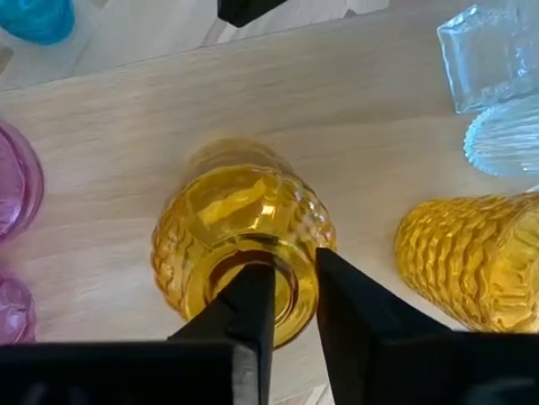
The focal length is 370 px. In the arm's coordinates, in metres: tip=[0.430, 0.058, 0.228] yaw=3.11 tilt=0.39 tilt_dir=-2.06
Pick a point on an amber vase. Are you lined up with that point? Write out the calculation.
Amber vase: at (237, 253)
Spot straight below the gripper: (296, 264)
Gap right in the picture ≈ -0.018 m
Gap up in the picture ≈ 0.004 m
Picture right, in the arm's axes = (cos(yaw), sin(yaw)) = (cos(3.11), sin(3.11)) = (-1.000, 0.032)
Picture up, in the arm's axes = (-sin(yaw), cos(yaw)) = (-0.032, -1.000)
Move = gap right × picture right + gap up × picture up = -0.018 × (-1.000, 0.032) + 0.004 × (-0.032, -1.000) = (0.018, -0.005) m
Goal = tip + move = (0.430, 0.058) + (0.018, -0.005) = (0.448, 0.053) m
Length of the move = √(0.018² + (-0.005)²) = 0.019 m
Lined up (within 0.02 m)? 0.019 < 0.02, so yes
